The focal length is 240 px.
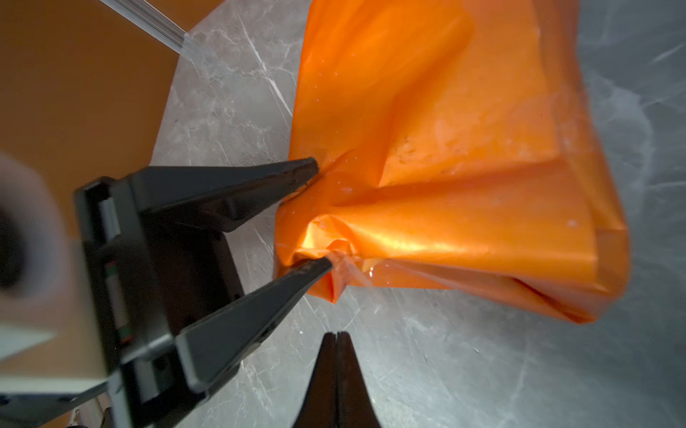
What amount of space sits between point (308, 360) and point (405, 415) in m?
0.085

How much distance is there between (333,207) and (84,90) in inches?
27.74

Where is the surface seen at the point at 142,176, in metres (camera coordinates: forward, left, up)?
(0.105, 0.085, 0.013)

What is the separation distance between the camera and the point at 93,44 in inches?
20.39

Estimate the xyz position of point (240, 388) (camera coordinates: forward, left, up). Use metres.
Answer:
(0.243, 0.096, -0.170)

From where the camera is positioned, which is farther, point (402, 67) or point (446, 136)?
point (402, 67)

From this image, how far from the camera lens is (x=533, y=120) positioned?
75mm

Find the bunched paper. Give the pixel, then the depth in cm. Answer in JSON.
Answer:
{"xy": [464, 148], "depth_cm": 8.6}

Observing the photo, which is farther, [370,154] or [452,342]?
[452,342]

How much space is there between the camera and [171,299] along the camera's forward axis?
96mm

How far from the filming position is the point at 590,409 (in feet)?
0.366

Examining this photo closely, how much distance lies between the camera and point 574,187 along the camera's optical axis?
0.061m

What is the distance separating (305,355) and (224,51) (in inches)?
19.43

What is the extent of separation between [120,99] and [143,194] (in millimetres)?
647

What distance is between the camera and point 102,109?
20.69 inches

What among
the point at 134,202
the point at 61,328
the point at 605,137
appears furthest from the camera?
the point at 605,137

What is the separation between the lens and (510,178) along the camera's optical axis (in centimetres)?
7.2

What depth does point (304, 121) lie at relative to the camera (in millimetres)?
153
